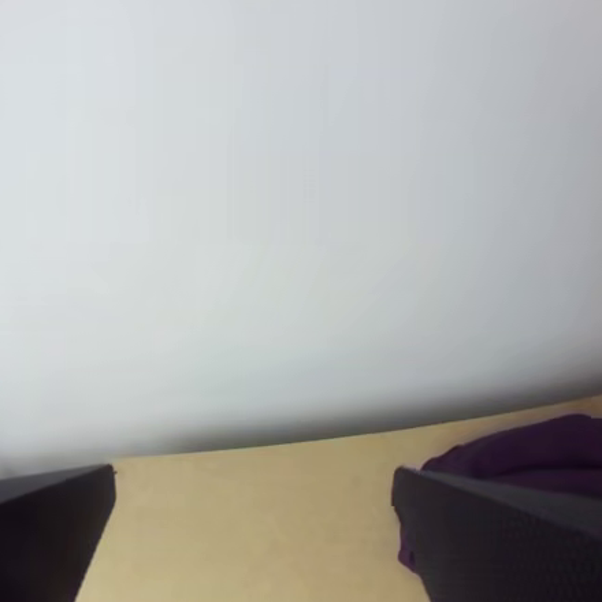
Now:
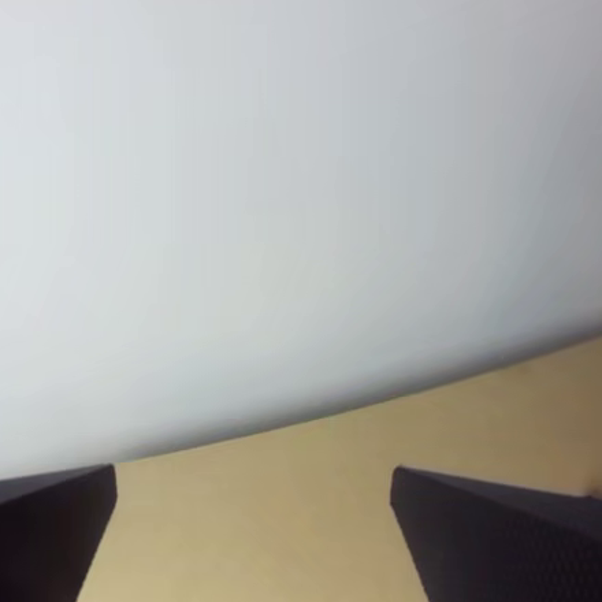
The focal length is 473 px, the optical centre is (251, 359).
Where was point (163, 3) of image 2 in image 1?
out of view
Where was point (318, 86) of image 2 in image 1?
[408, 72]
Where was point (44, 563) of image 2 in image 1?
on the gripper
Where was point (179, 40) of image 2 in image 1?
[258, 6]
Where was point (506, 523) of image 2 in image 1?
on the gripper
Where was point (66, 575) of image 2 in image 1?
on the gripper
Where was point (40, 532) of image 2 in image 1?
on the gripper
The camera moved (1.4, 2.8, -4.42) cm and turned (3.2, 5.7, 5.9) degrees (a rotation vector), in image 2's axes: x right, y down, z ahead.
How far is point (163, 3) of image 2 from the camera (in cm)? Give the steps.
Match in image 1: out of view, so can't triangulate
Depth ≈ 42.2 cm
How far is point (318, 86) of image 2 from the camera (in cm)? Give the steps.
Match in image 1: (408, 72)
Lens distortion: too large to triangulate
Depth ≈ 47.8 cm
